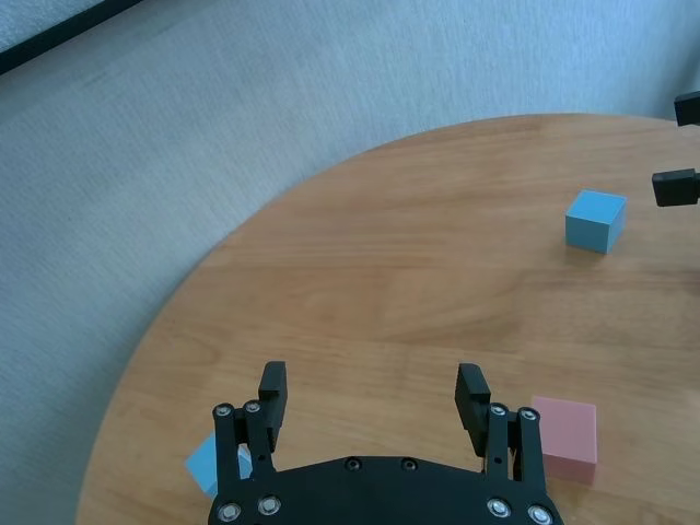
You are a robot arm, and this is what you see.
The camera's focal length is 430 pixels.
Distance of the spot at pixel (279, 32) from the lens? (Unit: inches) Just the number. 18.3
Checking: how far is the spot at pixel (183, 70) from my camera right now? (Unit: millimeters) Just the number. 418
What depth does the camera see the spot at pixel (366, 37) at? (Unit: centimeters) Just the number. 53.5
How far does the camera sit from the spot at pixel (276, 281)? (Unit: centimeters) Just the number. 42.0
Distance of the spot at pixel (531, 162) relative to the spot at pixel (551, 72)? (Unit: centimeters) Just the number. 54.2
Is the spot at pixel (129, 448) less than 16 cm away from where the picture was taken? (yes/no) No.
